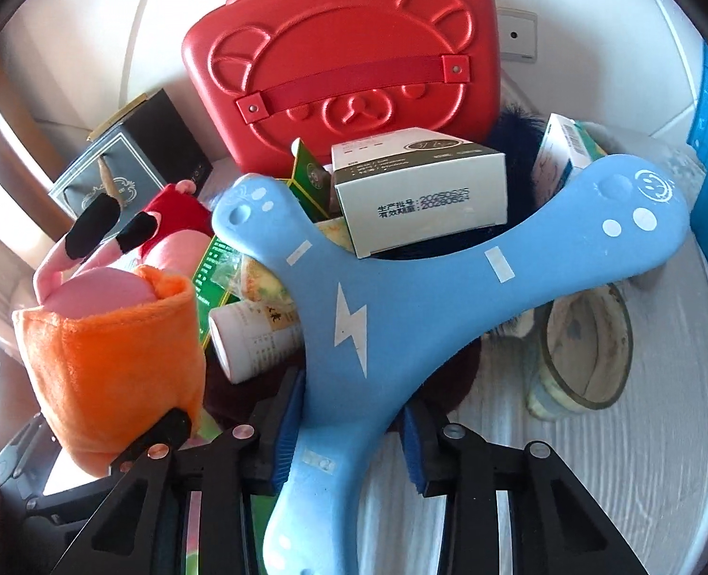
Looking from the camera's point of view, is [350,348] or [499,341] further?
[499,341]

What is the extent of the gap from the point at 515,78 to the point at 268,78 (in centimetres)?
35.6

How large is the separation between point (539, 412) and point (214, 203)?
0.442 metres

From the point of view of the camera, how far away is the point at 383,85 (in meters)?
0.208

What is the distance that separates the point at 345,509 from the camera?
0.088 meters

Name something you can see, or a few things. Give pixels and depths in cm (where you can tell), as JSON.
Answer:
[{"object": "glass jar", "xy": [587, 351]}, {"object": "round table", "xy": [616, 474]}, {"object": "white carton", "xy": [421, 189]}, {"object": "blue three-armed foam toy", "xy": [402, 279], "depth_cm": 11.3}, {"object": "red bear-embossed case", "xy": [345, 66], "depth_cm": 19.3}, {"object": "smooth white bottle", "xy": [255, 341]}]

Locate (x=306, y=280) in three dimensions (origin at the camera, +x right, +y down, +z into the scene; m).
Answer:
(-0.021, -0.003, 0.127)

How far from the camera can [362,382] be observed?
0.101m

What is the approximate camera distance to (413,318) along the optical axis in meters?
0.106

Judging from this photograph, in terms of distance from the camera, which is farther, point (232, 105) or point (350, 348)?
point (232, 105)

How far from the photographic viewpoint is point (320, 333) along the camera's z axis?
11.6cm

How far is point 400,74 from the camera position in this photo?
19.8 centimetres

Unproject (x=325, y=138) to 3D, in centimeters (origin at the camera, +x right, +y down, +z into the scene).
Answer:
(-2.7, -14.3, 25.2)

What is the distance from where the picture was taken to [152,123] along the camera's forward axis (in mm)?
286

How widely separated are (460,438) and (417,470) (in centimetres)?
1.5

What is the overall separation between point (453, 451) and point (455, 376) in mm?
91

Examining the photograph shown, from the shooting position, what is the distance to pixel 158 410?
0.086m
